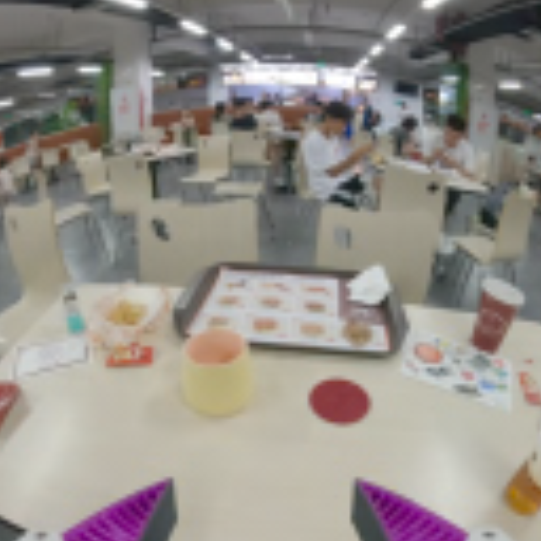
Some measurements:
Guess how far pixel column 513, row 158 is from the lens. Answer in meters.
Roughly 5.671 meters.
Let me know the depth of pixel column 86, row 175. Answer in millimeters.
Roughly 3327 millimeters.
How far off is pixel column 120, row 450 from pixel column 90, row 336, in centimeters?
Roughly 24.6 centimeters.
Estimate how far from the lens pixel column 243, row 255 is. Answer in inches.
Roughly 40.9 inches.
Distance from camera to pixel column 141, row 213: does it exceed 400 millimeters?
Yes.
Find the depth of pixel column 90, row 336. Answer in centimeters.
Roughly 59.5 centimeters.
